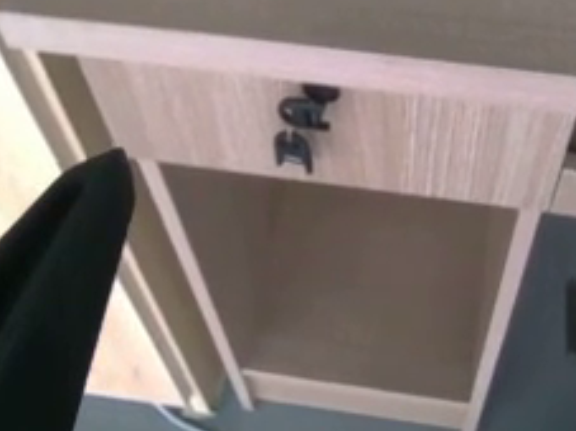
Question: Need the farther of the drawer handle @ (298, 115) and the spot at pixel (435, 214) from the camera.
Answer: the spot at pixel (435, 214)

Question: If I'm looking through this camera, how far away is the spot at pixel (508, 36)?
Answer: 41.7 cm

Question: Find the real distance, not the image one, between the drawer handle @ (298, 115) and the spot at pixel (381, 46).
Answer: 6.6 cm

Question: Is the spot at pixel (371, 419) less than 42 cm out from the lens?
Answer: no

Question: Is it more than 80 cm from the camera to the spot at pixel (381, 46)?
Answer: no

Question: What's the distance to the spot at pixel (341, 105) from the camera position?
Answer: 47.7 cm

